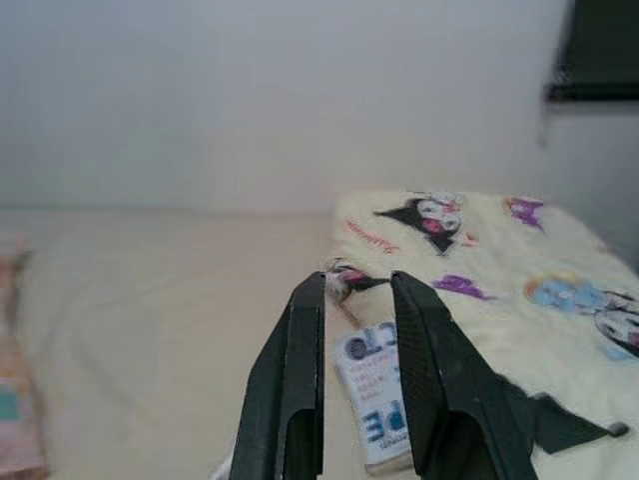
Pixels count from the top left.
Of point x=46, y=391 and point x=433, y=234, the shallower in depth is point x=46, y=391.
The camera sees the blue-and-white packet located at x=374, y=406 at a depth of 22.6 inches.
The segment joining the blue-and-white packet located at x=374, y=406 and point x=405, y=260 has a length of 14.6 inches.
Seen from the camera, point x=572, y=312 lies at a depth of 27.9 inches.
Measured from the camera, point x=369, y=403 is 22.8 inches away.
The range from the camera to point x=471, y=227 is 38.7 inches.
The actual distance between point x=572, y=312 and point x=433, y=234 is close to 13.4 inches.
